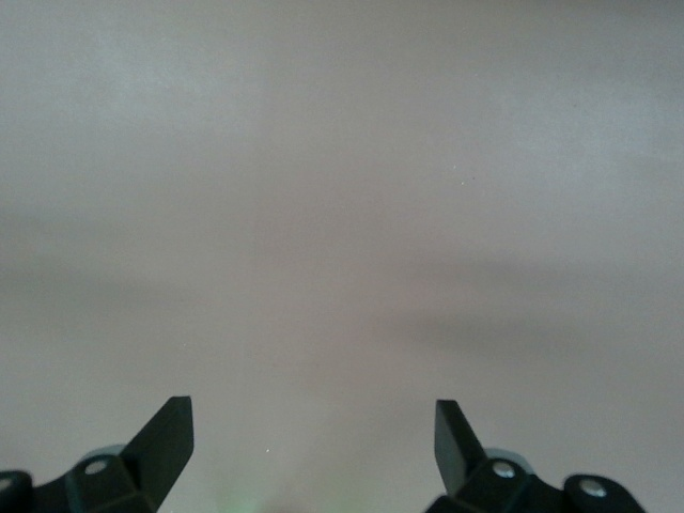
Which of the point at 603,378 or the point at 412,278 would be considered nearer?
the point at 412,278

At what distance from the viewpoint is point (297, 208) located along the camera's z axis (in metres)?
0.53

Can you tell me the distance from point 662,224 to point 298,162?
47.8cm

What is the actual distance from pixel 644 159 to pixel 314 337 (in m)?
0.48

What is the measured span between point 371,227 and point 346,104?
15.3 centimetres

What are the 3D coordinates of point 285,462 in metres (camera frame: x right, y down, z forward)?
(-0.088, 0.306, 0.616)

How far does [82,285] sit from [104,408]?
0.609ft

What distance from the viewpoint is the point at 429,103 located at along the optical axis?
0.50 metres

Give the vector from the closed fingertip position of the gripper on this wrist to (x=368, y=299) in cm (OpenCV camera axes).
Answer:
(4.2, -0.4, 39.2)

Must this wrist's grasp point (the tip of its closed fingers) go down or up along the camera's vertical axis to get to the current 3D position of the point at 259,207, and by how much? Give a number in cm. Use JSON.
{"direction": "up", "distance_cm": 12.4}

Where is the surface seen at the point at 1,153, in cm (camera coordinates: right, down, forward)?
(-42.2, -12.9, 50.4)

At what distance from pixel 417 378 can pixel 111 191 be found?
0.48 metres

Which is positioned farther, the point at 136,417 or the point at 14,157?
the point at 136,417

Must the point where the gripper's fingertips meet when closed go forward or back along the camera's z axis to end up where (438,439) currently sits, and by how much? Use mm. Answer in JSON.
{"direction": "back", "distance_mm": 24}

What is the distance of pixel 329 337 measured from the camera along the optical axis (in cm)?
56.8

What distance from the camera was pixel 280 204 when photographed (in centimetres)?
52.4

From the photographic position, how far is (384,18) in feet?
1.56

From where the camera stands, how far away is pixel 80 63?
0.48 m

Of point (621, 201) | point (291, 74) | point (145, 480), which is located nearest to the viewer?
point (145, 480)

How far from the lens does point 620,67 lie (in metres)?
0.49

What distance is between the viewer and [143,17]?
471 millimetres

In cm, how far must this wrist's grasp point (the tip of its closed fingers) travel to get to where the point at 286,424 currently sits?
47.9

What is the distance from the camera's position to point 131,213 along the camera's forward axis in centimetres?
52.4

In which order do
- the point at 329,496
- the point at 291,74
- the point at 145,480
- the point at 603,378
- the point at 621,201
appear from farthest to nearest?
1. the point at 329,496
2. the point at 603,378
3. the point at 621,201
4. the point at 291,74
5. the point at 145,480

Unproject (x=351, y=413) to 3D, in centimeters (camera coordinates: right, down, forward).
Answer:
(0.9, 22.4, 59.7)

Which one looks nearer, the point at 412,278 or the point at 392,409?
the point at 412,278

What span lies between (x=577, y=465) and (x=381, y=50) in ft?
2.14
